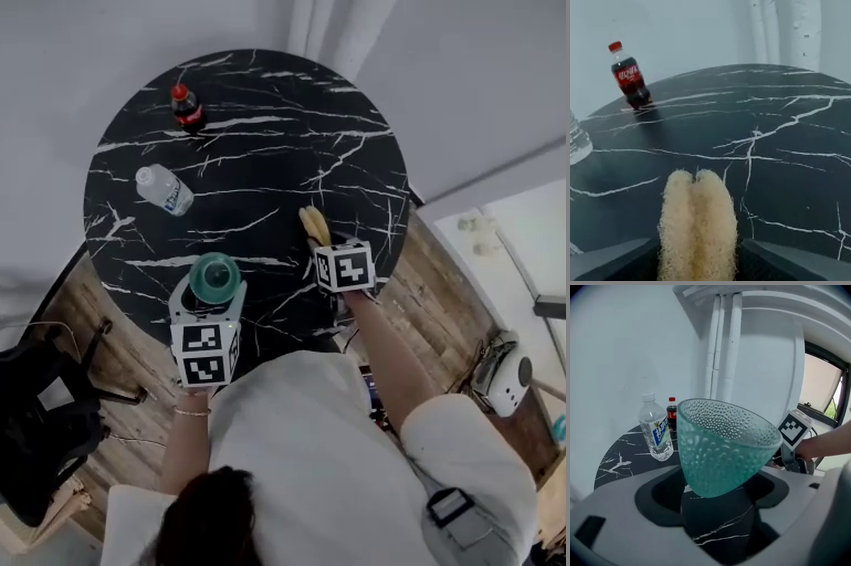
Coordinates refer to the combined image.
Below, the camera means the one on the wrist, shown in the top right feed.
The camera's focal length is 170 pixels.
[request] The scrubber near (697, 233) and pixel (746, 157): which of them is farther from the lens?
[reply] Pixel (746, 157).
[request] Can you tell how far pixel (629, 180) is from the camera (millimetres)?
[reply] 186 millimetres.
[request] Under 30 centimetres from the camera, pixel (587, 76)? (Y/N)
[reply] N.
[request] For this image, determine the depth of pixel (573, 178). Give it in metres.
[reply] 0.219 metres.
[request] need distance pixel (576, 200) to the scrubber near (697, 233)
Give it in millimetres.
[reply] 193 millimetres.
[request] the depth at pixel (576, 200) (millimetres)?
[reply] 176 millimetres.
